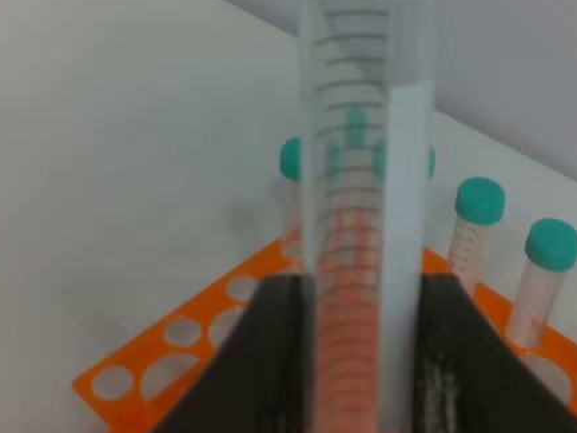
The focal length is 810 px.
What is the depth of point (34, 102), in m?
0.582
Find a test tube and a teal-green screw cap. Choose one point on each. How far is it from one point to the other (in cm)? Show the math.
Test tube: at (552, 246), depth ≈ 35.6 cm
Teal-green screw cap: at (481, 197), depth ≈ 36.3 cm
Gap in the image plane ≈ 3.6 cm
Depth gap = 36.3 − 35.6 = 0.7 cm
Total distance = √(gap in the image plane² + depth gap²) = √(3.6² + 0.7²) = 3.7 cm
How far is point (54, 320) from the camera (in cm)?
43.2
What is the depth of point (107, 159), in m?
0.540
